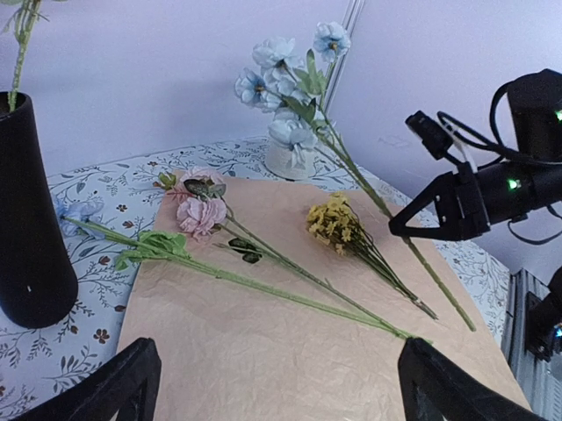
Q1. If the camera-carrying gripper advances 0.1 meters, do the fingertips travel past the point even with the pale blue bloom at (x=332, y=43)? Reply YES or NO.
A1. NO.

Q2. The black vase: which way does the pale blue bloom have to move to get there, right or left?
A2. Left.

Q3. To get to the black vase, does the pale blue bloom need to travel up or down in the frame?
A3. Down.

